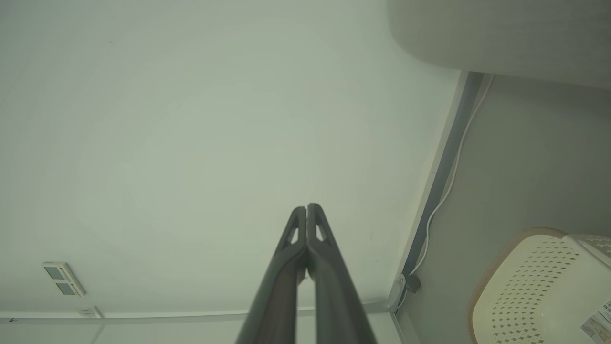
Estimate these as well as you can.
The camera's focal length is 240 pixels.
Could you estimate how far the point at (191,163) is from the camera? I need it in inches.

26 inches.

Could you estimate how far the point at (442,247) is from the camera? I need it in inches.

30 inches.

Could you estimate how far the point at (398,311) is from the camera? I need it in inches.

40 inches.

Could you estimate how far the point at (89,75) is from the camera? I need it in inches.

21 inches.

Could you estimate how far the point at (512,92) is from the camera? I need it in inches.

20 inches.

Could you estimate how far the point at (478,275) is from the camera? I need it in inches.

24 inches.

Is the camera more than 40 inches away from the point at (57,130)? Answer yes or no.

No.

